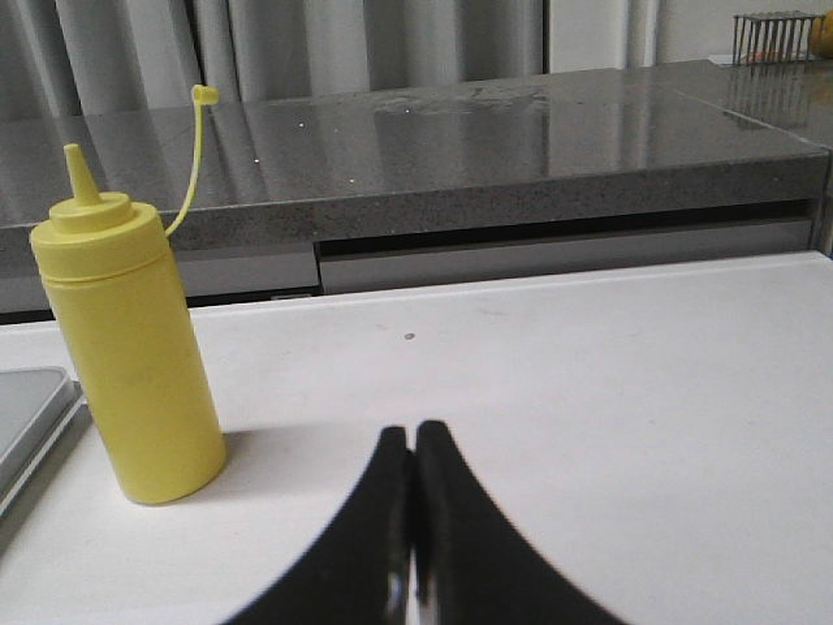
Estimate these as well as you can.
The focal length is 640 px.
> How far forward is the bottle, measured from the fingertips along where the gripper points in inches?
The forward offset of the bottle from the gripper's fingertips along the gripper's pointing direction is 7.6 inches.
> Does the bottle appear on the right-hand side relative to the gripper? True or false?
False.
